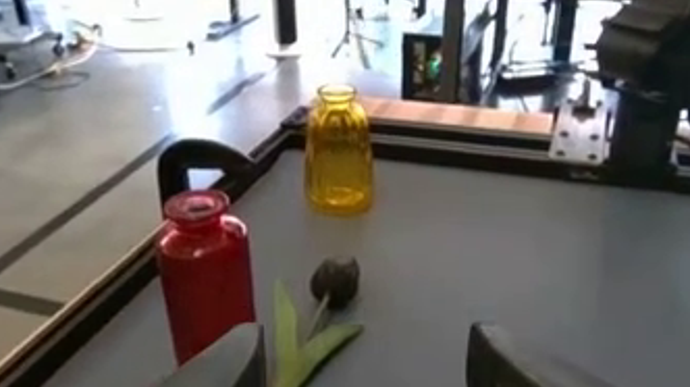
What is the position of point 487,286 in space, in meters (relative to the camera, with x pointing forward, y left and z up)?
(0.521, -0.108, -0.072)

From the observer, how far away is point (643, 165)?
0.658m

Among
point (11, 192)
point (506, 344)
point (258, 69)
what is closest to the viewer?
point (506, 344)

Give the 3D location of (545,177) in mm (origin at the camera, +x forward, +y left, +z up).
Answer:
(688, -199, 14)

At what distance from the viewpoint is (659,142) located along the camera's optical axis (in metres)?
0.648

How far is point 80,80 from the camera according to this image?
386.4 cm

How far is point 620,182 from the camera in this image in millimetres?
668

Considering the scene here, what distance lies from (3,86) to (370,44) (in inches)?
82.90

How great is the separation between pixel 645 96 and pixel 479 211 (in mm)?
181

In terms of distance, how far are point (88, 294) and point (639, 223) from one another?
0.465 metres

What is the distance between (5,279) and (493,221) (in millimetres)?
1894

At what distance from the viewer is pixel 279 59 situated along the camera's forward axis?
410.2cm

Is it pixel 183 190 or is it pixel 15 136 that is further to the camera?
pixel 15 136

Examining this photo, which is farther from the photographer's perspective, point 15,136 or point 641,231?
point 15,136

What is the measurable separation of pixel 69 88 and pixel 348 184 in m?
3.546

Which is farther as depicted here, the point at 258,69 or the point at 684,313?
the point at 258,69

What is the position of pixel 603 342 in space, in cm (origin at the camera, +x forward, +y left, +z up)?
(46.0, -17.5, -10.1)

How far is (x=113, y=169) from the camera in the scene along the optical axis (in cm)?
277.7

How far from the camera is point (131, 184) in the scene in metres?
2.651

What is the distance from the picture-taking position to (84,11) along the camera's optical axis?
4.830 meters

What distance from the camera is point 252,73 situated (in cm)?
386.1

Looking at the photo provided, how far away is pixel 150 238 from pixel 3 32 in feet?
13.373

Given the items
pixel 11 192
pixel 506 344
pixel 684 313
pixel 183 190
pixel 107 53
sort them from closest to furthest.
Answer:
1. pixel 506 344
2. pixel 684 313
3. pixel 183 190
4. pixel 11 192
5. pixel 107 53
